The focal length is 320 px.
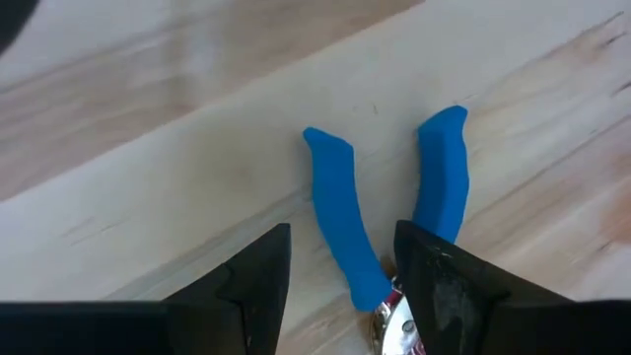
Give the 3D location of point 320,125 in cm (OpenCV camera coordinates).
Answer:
(0.1, -2.2, 12.8)

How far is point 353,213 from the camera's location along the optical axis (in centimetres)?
11.9

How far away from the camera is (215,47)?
0.370ft

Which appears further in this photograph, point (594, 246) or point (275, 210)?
point (594, 246)

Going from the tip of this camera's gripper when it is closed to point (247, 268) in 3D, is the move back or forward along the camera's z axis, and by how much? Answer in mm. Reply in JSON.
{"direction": "back", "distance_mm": 40}

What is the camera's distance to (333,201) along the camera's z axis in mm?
117

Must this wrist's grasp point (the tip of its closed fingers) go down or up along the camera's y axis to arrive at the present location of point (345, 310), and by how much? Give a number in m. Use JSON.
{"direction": "down", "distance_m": 0.040}

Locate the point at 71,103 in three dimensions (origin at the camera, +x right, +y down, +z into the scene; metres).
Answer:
(-0.081, -0.025, 0.103)

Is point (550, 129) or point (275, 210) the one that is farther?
point (550, 129)

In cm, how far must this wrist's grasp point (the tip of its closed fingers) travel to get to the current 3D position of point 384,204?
3.9

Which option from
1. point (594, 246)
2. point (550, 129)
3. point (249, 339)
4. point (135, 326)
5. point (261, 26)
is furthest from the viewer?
point (594, 246)

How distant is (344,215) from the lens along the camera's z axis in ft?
0.389

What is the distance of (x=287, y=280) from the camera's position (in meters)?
0.095

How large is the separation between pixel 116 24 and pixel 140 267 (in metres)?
0.085

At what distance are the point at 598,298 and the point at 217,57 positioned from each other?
10.01 inches

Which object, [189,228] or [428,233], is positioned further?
[189,228]

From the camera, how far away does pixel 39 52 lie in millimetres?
99

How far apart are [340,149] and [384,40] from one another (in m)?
0.052

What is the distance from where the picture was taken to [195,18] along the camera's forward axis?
11.0cm

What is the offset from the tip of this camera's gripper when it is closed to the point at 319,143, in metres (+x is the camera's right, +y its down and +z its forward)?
(-0.009, -0.032, 0.006)

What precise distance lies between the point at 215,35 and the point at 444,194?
0.107 m

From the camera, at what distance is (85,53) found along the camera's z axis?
0.335 ft

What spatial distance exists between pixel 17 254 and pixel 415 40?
0.167 m

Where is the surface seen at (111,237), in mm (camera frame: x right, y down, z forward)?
(-74, 20, 113)

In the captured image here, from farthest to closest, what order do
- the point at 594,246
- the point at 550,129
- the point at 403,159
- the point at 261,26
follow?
the point at 594,246 > the point at 550,129 > the point at 403,159 > the point at 261,26

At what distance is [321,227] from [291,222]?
0.017 metres

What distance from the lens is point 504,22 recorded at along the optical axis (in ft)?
0.476
